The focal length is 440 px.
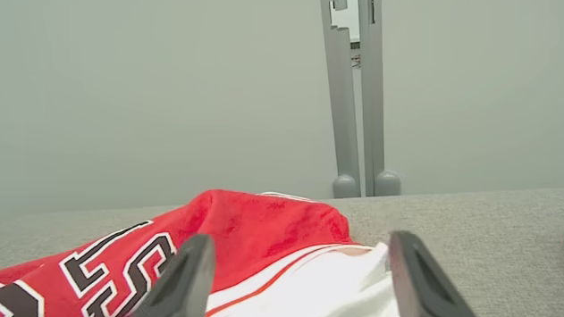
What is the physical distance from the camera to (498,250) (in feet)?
0.98

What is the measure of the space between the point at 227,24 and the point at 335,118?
208 millimetres

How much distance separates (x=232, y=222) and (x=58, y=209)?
68.0 cm

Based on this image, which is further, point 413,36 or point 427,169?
point 427,169

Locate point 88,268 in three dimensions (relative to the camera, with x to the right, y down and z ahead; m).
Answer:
(-0.112, 0.063, 0.249)

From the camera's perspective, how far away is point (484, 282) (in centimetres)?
26.6

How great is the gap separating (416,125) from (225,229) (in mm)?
467

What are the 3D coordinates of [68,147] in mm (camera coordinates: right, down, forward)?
(-377, -18, 783)

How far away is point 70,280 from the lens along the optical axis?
239 mm

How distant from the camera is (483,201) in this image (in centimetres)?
37.4

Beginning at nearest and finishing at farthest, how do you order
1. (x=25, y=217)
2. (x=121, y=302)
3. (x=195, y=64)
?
(x=121, y=302) → (x=25, y=217) → (x=195, y=64)

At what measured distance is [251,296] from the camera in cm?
24.3

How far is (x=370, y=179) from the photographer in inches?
28.63

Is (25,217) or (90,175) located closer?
(25,217)

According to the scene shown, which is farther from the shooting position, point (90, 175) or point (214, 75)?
point (90, 175)

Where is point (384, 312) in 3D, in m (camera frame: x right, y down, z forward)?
(0.057, 0.085, 0.237)

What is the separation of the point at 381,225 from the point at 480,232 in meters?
0.07

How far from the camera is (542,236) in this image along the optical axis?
30.8 cm

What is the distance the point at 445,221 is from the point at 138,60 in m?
0.54

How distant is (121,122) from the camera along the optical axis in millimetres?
747

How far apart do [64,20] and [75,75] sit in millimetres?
82

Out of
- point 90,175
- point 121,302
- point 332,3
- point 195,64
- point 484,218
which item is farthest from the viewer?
point 90,175

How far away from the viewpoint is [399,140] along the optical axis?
691 mm
